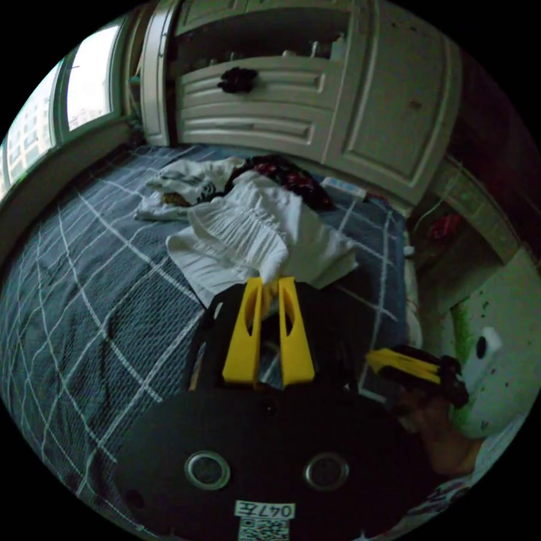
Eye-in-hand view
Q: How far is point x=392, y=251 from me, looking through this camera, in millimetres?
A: Maybe 502 mm.
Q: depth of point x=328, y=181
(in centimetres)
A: Roughly 69.5 cm.
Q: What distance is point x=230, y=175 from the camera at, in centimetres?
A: That's 52.9 cm.
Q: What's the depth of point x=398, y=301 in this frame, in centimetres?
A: About 38.2 cm from the camera.
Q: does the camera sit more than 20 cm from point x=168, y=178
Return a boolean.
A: True
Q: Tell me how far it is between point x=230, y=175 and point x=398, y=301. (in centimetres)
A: Looks like 66.1 cm.
